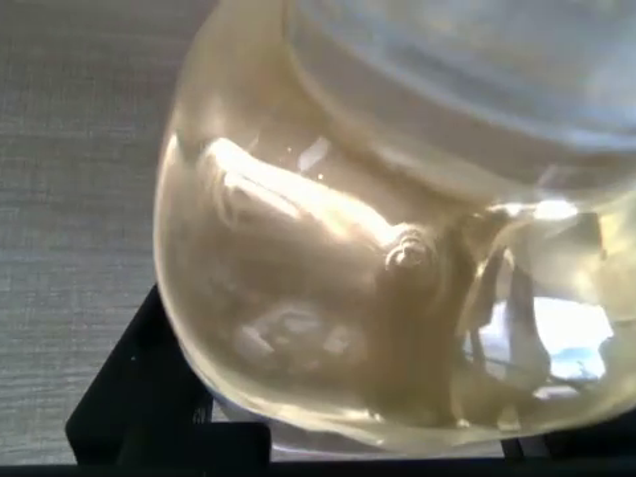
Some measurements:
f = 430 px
what is distance of the spot at pixel (92, 179) to the camera 6.9 inches.
How far away does the spot at pixel (32, 326) sit from the point where this was shot? The camera is 5.8 inches from the spot at pixel (32, 326).
the depth at the spot at pixel (122, 282)? Roughly 6.4 inches from the viewpoint.
What distance separates the spot at pixel (25, 399) from the camera? I'd estimate 5.4 inches.
Checking: how far is the spot at pixel (15, 73) from my camera right now? Its depth is about 7.2 inches.
In this picture, how far from the camera is the spot at pixel (101, 251)? 6.5 inches or so.
So how far is the spot at pixel (15, 73) from the spot at pixel (122, 278)? 4.2 inches or so.
